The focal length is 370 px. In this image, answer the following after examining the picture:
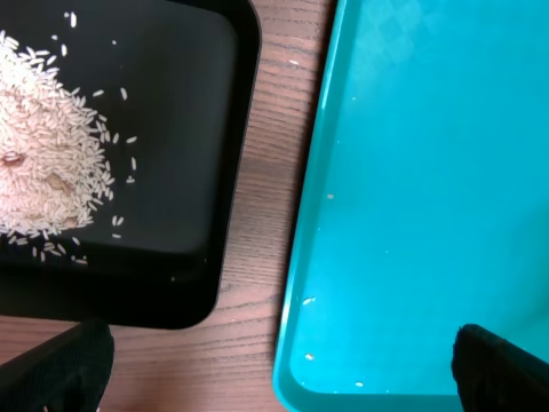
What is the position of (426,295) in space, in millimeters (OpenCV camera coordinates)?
(114, 68, 276)

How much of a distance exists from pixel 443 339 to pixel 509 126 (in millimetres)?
170

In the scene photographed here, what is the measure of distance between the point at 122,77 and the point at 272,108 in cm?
8.4

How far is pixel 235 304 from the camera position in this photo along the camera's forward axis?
0.868 feet

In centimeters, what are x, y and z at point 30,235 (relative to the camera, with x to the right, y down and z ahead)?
(-14.8, 1.8, 22.7)

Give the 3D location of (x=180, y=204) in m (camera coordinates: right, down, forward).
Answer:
(-0.058, -0.001, 0.232)

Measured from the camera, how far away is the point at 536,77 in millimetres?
226

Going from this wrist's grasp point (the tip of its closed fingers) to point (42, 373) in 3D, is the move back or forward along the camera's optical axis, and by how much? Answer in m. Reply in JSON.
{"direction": "back", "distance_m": 0.025}

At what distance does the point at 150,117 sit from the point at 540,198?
26.6 centimetres

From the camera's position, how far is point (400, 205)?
0.248 meters

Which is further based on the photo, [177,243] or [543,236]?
[543,236]

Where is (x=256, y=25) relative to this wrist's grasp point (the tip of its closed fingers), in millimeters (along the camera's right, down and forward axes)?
(-10, -116, 73)

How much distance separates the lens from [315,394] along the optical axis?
0.296m

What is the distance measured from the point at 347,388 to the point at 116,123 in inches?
10.29

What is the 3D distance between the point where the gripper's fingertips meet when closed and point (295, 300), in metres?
0.170

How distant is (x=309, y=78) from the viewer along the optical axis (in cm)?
21.6

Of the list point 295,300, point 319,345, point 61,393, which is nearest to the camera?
point 61,393

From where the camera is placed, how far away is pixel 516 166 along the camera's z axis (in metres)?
0.246

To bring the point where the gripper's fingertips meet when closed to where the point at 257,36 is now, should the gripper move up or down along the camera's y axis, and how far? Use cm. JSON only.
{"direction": "up", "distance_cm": 11.3}

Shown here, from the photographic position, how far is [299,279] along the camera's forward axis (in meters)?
0.256

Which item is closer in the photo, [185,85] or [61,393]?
[61,393]

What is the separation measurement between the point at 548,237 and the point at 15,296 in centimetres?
36.1

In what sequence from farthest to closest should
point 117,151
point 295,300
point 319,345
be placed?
point 319,345
point 295,300
point 117,151

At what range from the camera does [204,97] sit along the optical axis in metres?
0.211

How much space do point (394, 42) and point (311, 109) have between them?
0.060 meters

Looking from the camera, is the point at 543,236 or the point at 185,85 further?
the point at 543,236

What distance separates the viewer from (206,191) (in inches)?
9.09
